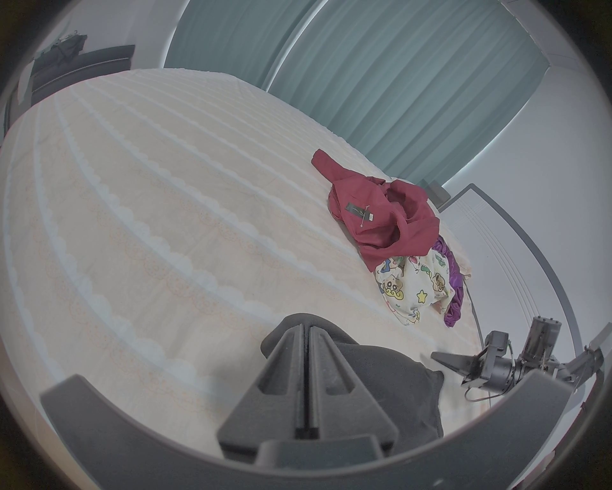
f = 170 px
Q1. how far away is pixel [442, 311] from the camera in this shot
A1. Maybe 33.0 cm.

Q2. What's the camera's distance to pixel [385, 226]?
A2. I'd say 24.1 cm.

Q3. If I'm looking through this camera, how far away is pixel [285, 137]?
A3. The camera is 43.5 cm from pixel [285, 137].

Q4. Would you say pixel [378, 282] lies more than 50 cm from where the camera is? (yes/no)
A4. no

